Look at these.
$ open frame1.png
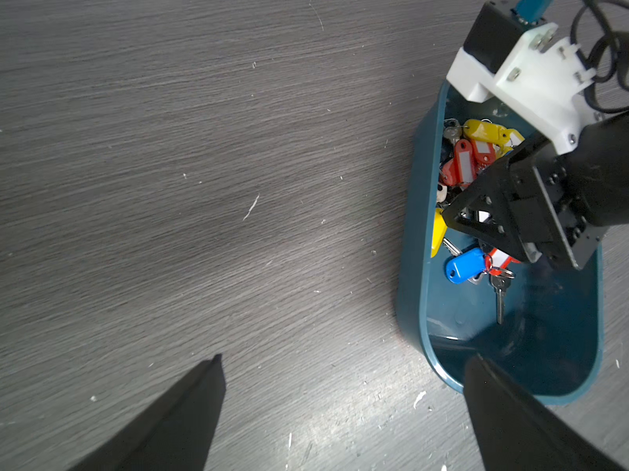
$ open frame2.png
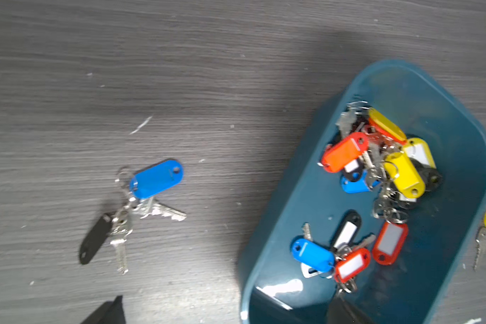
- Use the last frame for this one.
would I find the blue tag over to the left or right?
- left
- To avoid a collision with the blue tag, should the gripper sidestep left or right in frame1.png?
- left
